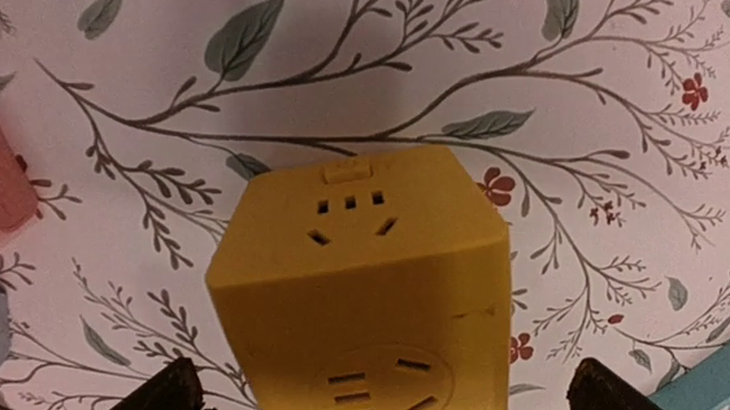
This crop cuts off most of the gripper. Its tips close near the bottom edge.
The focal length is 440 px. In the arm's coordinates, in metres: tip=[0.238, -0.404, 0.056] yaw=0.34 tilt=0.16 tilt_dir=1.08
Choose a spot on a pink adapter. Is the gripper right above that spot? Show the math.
Pink adapter: pixel (5, 201)
Spot straight below the gripper: (386, 392)
Error right in the picture: about -0.117 m
Error up in the picture: about 0.034 m
Picture right, in the arm's axes = (cos(yaw), sin(yaw)) = (cos(0.34), sin(0.34)) = (0.943, 0.333)
Picture up, in the arm's axes = (-sin(yaw), cos(yaw)) = (-0.333, 0.943)
Move = error right * picture right + error up * picture up = -0.117 * (0.943, 0.333) + 0.034 * (-0.333, 0.943) = (-0.122, -0.007) m
Target = tip + move = (0.238, -0.404) + (-0.122, -0.007) = (0.116, -0.411) m
Length of the move = sqrt((-0.122)^2 + (-0.007)^2) = 0.122 m
Lined up (within 0.02 m)? 0.122 >= 0.02, so no
